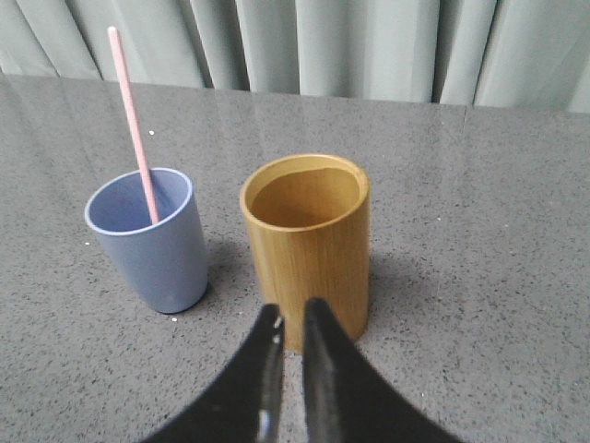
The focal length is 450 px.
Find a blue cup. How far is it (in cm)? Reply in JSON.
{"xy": [160, 257], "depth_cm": 32.6}
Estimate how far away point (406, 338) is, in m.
0.342
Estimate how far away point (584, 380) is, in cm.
30.3
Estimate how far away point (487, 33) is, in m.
0.543
